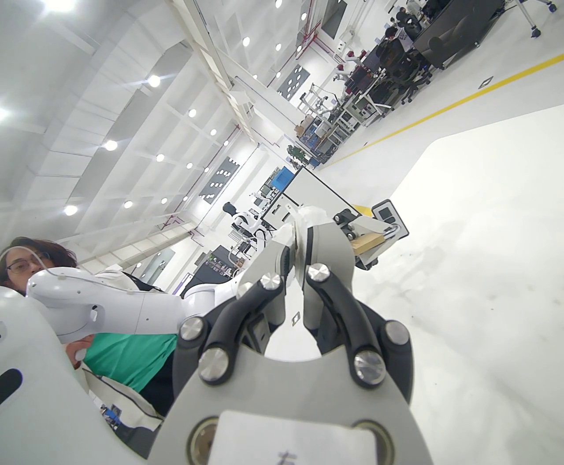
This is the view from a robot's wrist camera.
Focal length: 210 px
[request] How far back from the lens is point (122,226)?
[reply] Roughly 15.5 ft
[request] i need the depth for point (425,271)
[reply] Roughly 1.2 ft
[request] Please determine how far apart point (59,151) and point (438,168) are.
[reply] Roughly 13.4 ft
